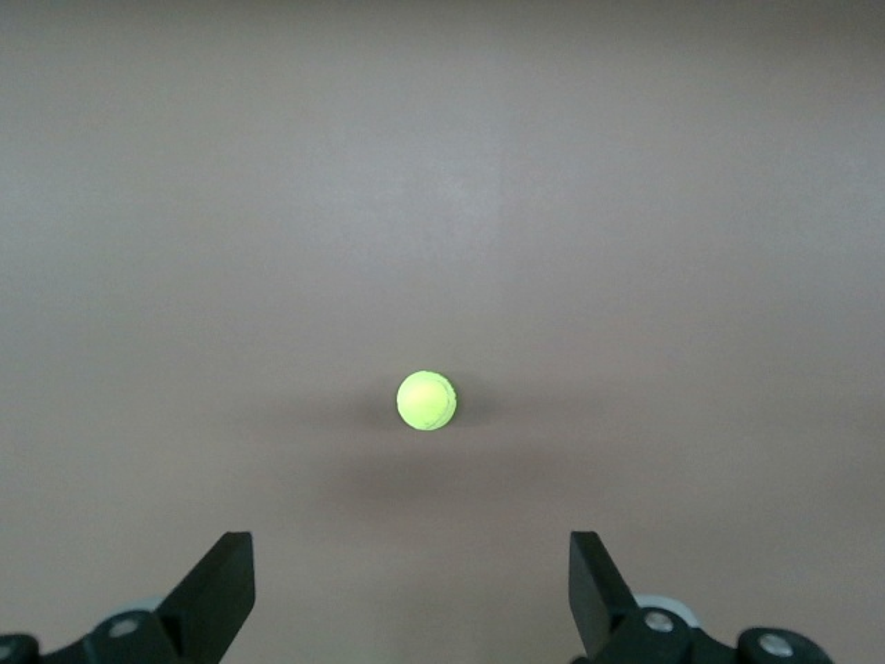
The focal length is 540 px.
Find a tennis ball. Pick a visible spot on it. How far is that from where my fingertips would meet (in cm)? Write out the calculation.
Where the fingertips would meet: at (413, 540), depth: about 16.4 cm
Tennis ball: at (425, 397), depth: about 58.3 cm
Forward = object depth - fingertip depth = 58.3 - 16.4 = 41.9 cm
Right of the fingertips: about -1.3 cm
Down from the fingertips: about 0.2 cm
Straight-line distance = sqrt(forward^2 + right^2 + down^2) = sqrt(41.9^2 + (-1.3)^2 + 0.2^2) = 41.9 cm
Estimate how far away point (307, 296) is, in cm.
61.8
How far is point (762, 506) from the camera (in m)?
0.652
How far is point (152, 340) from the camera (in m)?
0.622
